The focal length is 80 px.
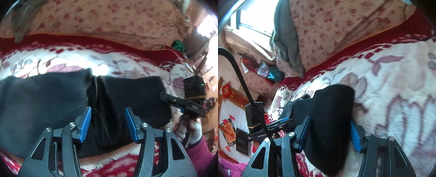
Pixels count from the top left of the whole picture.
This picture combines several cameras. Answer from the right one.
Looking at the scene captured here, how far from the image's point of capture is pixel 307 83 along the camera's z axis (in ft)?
1.463

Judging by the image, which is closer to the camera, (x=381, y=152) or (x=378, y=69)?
(x=381, y=152)

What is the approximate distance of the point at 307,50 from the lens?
1.481ft

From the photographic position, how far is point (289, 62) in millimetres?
620

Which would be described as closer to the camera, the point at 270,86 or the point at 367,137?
the point at 367,137

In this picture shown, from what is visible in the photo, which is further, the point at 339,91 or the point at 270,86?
the point at 270,86

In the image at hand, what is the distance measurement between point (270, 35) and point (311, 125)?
4.925 ft

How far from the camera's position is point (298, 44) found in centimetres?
46.9

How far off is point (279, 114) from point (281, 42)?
1.919ft

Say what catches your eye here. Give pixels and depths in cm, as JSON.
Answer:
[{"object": "grey cloth", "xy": [285, 40], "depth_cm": 46.2}, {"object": "pants", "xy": [331, 115], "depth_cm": 10.7}, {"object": "flowered quilt", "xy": [327, 27], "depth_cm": 28.9}]

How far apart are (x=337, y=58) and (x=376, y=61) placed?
0.202 meters

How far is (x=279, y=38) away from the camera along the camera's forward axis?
460mm

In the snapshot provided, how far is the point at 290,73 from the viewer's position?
29.68 inches

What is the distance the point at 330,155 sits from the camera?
0.088 metres

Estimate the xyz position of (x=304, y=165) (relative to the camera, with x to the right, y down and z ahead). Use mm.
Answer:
(-60, 182, 159)

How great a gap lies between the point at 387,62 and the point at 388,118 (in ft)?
0.346

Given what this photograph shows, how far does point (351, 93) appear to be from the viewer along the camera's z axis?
12.5cm

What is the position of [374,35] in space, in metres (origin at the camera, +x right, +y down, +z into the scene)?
(0.166, -0.221, 0.205)
